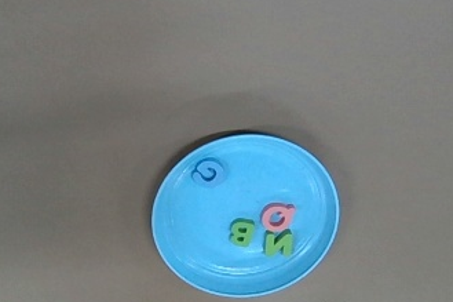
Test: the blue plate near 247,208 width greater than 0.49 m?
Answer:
no
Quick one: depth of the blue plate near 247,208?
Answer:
approx. 22.9 in
